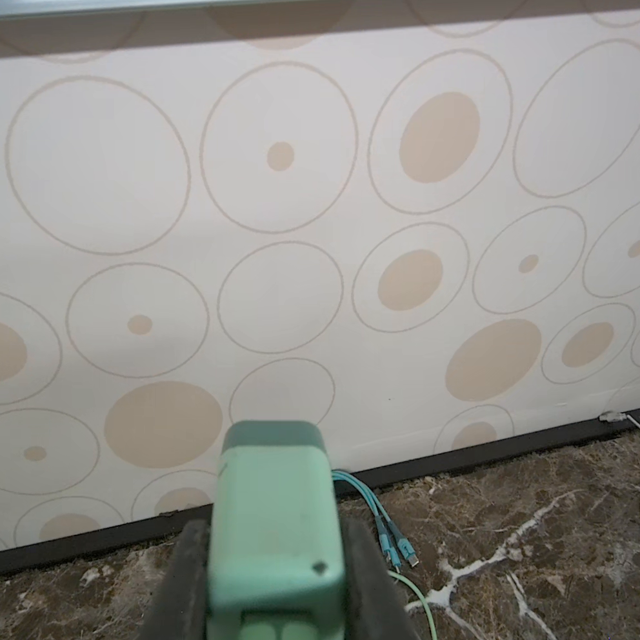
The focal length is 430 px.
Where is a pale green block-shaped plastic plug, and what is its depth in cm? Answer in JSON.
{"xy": [276, 543], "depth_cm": 7.9}
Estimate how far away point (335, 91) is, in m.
0.266
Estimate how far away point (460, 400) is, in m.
0.471
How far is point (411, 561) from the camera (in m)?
0.389
